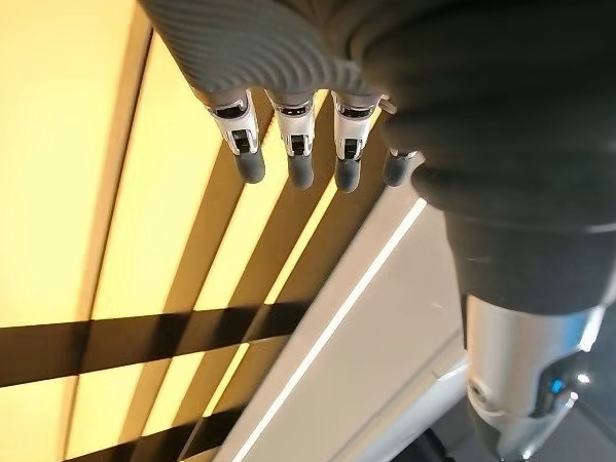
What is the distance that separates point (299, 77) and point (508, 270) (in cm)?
7.0

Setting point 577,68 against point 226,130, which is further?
point 226,130

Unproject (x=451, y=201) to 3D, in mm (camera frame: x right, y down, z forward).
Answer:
(30, -6, 68)

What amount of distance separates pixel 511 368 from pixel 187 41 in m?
0.114

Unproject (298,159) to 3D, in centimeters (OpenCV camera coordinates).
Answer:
(-0.5, -3.9, 17.9)

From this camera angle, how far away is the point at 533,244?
0.062 m

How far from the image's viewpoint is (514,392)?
0.079 meters

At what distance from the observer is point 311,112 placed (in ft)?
0.503

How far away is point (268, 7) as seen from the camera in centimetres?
7.2

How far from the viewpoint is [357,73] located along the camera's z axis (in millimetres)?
88

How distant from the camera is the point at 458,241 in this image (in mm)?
73

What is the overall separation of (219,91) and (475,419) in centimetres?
12.8

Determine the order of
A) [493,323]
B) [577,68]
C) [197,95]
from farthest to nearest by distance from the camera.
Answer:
[197,95], [493,323], [577,68]

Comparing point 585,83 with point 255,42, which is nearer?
point 585,83

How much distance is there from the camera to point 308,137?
16.8 centimetres

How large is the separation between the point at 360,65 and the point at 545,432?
0.108 m

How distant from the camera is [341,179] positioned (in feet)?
0.601

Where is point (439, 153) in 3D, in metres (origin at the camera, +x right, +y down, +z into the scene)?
(0.026, -0.015, 0.065)

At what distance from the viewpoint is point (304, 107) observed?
139 mm

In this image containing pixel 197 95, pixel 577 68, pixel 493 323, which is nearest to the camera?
pixel 577 68

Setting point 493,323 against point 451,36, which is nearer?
point 451,36

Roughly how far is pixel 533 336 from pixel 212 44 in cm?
10.3

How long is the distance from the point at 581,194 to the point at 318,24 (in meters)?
0.059
